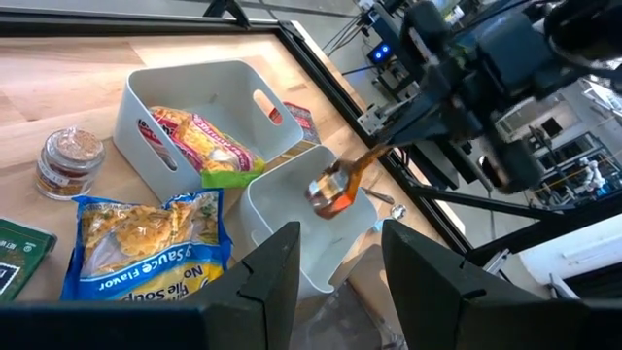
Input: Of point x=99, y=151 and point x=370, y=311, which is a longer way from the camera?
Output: Point x=370, y=311.
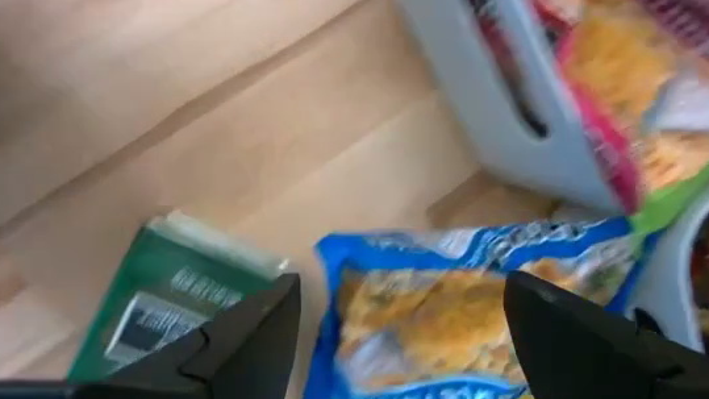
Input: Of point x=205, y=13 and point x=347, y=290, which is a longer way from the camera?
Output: Point x=205, y=13.
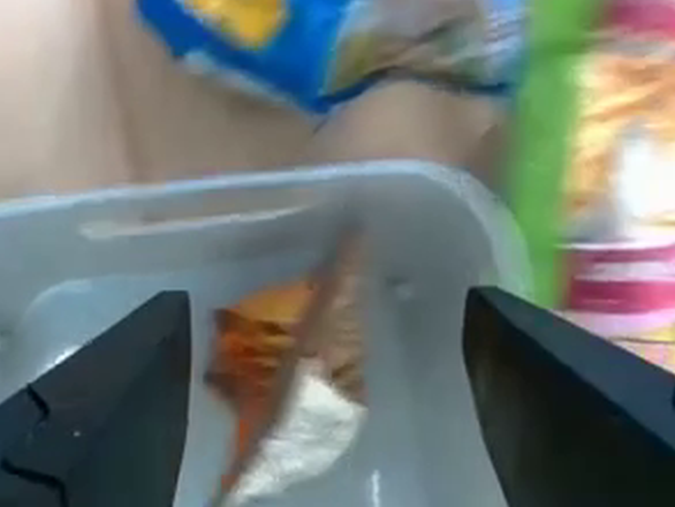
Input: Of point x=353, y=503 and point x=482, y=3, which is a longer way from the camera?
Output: Point x=353, y=503.
